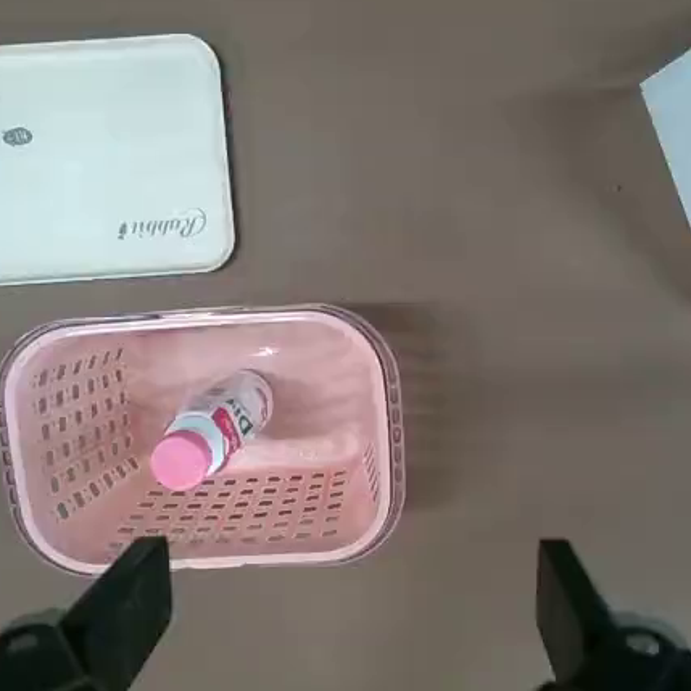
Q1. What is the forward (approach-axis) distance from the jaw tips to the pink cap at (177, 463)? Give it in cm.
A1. The pink cap at (177, 463) is 26.7 cm ahead.

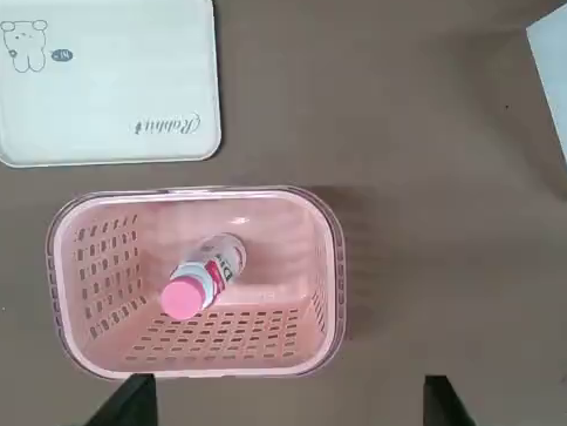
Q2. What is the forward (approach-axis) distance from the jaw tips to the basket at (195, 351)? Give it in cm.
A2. The basket at (195, 351) is 35.2 cm ahead.

